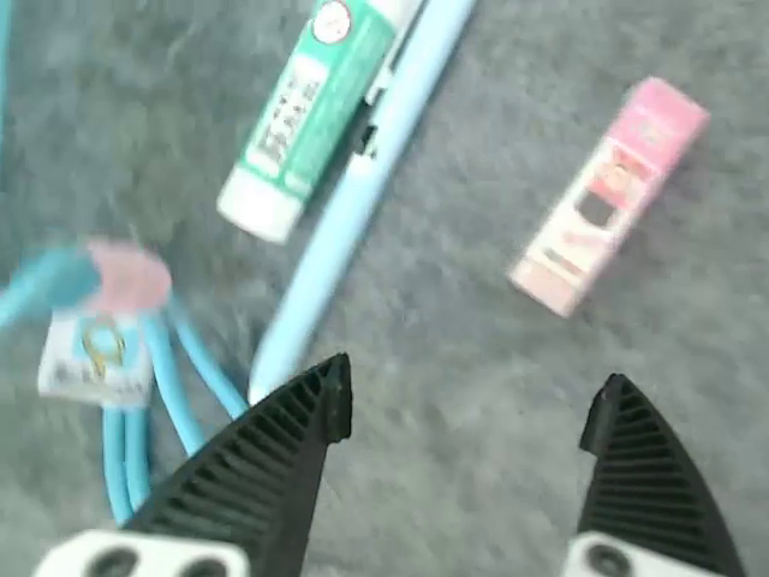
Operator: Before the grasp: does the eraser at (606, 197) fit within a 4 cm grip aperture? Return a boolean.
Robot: True
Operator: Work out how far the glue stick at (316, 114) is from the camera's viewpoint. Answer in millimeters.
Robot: About 140 mm
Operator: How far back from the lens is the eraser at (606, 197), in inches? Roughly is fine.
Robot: About 6 in
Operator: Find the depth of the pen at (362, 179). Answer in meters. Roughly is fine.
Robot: About 0.15 m
